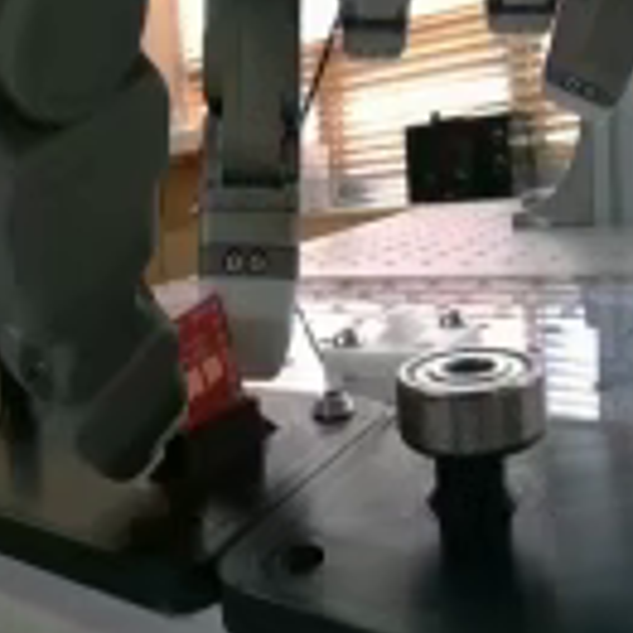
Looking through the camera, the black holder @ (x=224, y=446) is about 13.6 cm away.
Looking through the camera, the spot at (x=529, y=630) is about 7.8 cm away.
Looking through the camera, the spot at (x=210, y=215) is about 14.4 cm away.
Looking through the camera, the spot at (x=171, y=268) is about 352.1 cm away.
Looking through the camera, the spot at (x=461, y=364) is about 11.0 cm away.
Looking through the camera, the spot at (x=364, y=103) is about 304.2 cm away.
